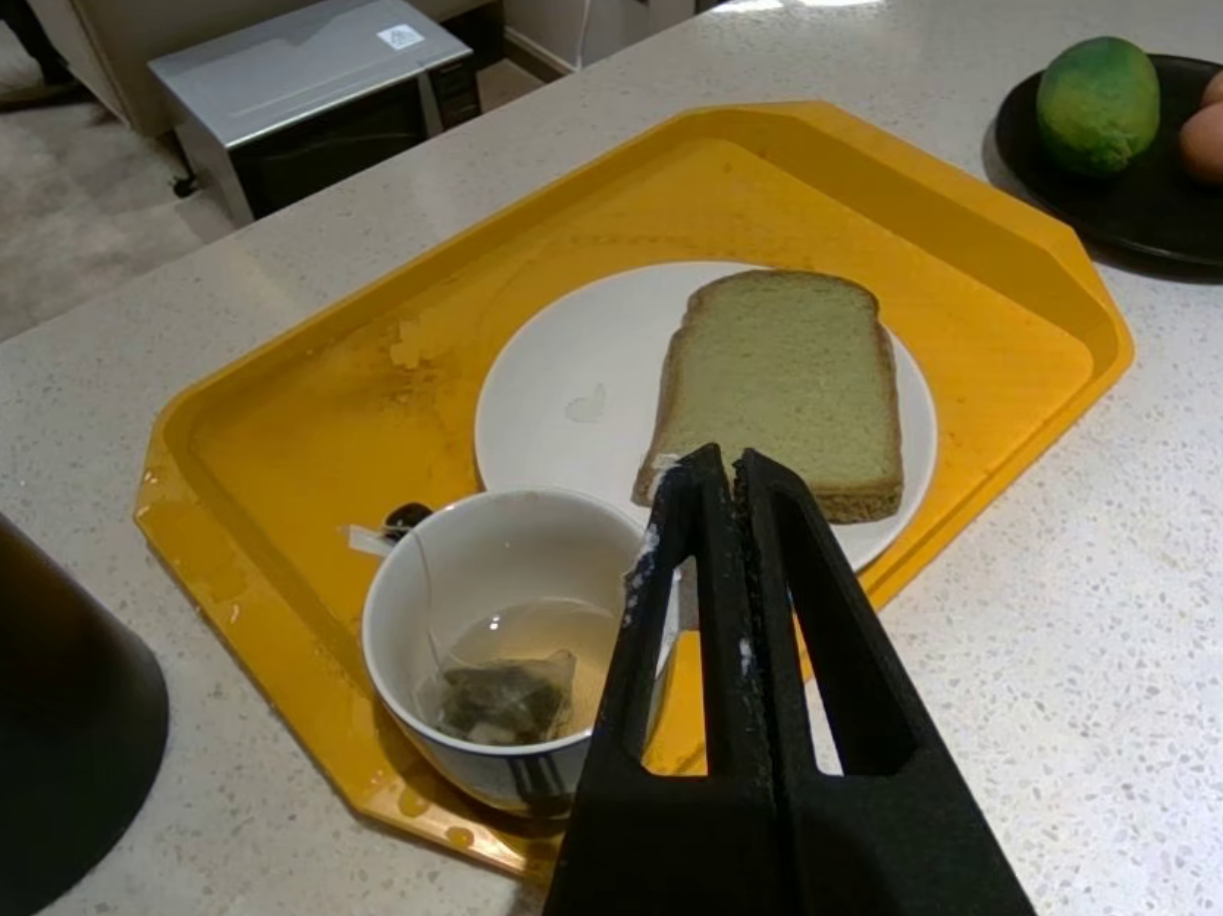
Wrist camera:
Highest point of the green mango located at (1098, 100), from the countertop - 7.0 cm
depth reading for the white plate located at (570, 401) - 43.6 cm
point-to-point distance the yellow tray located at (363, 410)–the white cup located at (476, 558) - 17.3 cm
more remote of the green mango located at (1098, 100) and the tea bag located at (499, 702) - The green mango
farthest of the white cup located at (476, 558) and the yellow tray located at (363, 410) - The yellow tray
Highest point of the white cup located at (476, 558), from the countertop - 9.3 cm
